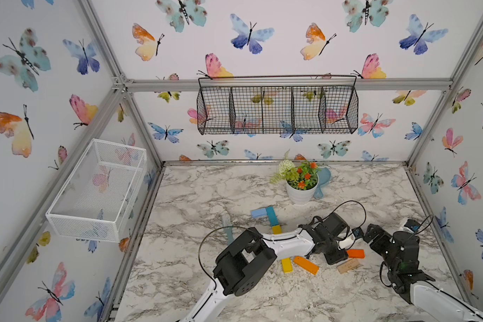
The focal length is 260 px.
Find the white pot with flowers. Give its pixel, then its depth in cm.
(301, 179), 98.9 cm
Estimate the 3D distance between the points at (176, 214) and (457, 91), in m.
1.157
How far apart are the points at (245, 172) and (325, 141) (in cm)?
39.0
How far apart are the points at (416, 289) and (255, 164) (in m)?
0.854
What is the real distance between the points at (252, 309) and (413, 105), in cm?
96.0
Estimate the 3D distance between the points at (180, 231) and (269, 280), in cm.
38.8
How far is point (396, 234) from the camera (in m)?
0.711
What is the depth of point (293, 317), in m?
0.818
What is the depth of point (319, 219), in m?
0.802
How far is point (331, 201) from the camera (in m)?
1.102
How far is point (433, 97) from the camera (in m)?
1.016
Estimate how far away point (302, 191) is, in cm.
100.5
